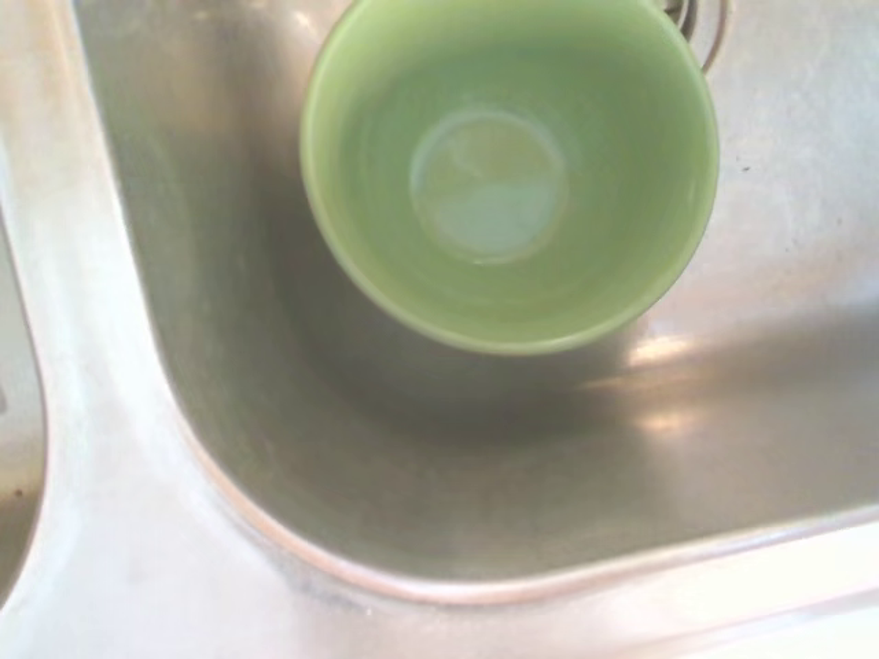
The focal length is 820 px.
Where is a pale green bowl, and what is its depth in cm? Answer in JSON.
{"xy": [508, 165], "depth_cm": 38.3}
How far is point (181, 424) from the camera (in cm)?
20.8
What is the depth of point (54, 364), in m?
0.20
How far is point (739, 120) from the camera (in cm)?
40.3
